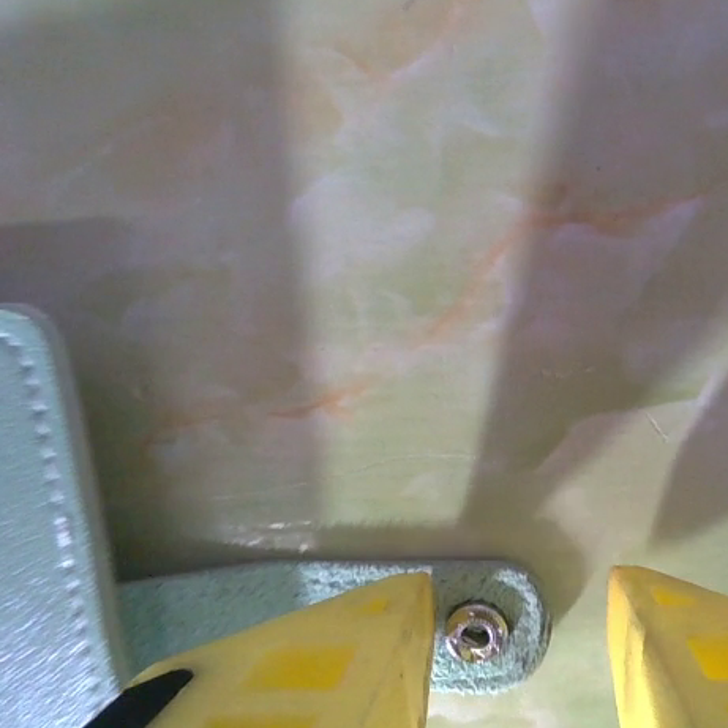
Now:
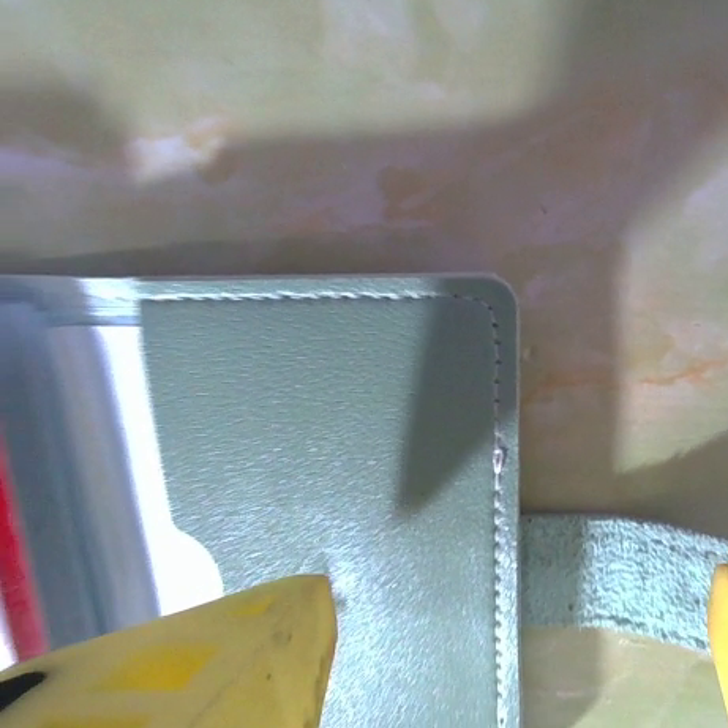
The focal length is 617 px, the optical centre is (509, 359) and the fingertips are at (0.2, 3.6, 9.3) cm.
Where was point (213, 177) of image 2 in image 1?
out of view
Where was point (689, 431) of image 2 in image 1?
[336, 467]
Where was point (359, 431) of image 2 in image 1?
out of view
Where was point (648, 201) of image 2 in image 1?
[244, 214]
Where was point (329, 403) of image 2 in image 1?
out of view
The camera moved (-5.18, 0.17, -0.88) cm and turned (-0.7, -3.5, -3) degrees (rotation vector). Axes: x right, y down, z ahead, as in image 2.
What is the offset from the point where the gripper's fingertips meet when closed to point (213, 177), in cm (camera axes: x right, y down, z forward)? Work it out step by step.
Match in image 1: out of view, so can't triangulate
Depth: about 9.6 cm
Right of the camera = (x - centre x) * depth / focal length = (213 - 509) * 9.6 / 617 = -4.6 cm
Down from the camera = (y - centre y) * depth / focal length = (177 - 359) * 9.6 / 617 = -2.8 cm
From the fingertips = (right, down, depth) - fingertips = (-4.6, -2.8, 9.6) - (0.2, 3.6, 9.3) = (-4.8, -6.4, 0.3) cm
Would the fingertips close on that exact spot? no
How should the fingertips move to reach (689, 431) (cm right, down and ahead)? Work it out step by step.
Match in image 1: (336, 467)
Lens distortion: small
Without the rotation = (336, 467) rotated by (0.7, 3.5, 3) degrees = (371, 450)
Shift in x = 371 - 689 = -318 px
Pixels from centre = 371 - 509 = -138 px
Depth = (focal length * move right - pixels from centre * move ahead) / shift = (617 * (-5.18) - (-138) * (-0.88)) / (-318) = (-3196.06 - 121.44) / (-318) = -3317.5 / (-318) = 10.4 cm
Right of the camera = (x - centre x) * depth / focal length = (689 - 509) * 10.4 / 617 = 3.0 cm
Down from the camera = (y - centre y) * depth / focal length = (431 - 359) * 10.4 / 617 = 1.2 cm
From the fingertips = (right, down, depth) - fingertips = (3.0, 1.2, 10.4) - (0.2, 3.6, 9.3) = (2.8, -2.4, 1.1) cm
Would the fingertips close on that exact spot? no
